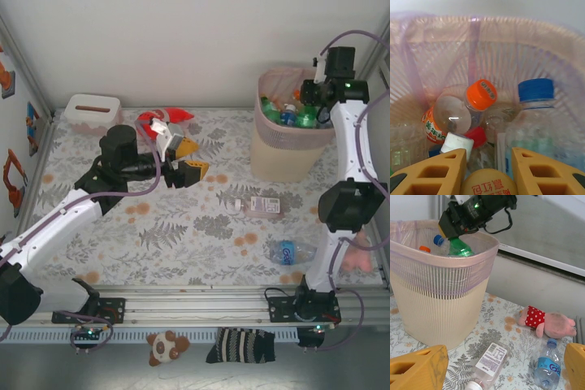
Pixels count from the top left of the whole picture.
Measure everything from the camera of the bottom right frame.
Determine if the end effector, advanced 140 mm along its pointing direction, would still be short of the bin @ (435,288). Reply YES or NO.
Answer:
YES
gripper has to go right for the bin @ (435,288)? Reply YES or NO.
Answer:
NO
